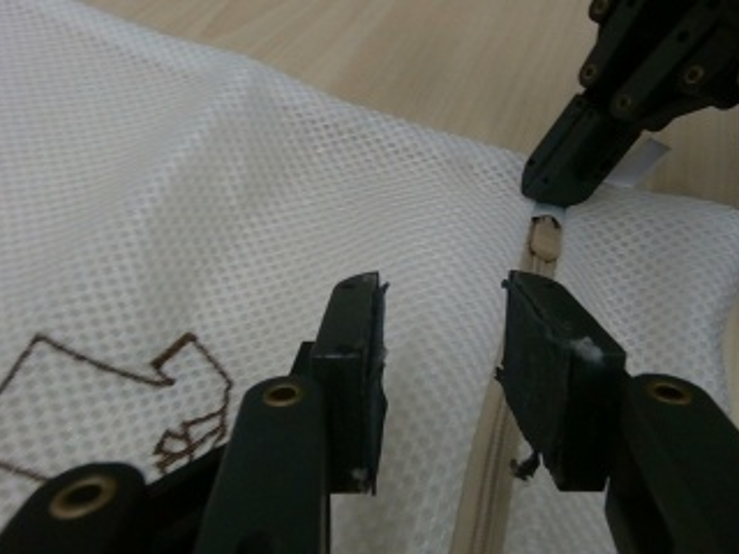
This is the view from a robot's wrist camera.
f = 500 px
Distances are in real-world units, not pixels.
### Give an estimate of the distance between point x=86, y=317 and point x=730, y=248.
21.2 centimeters

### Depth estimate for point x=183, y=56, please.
22.4 centimeters

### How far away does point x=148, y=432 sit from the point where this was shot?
13.7 centimeters

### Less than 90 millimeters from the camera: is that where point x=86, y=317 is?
no

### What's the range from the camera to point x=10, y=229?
17.0 centimeters

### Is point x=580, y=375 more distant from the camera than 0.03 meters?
yes

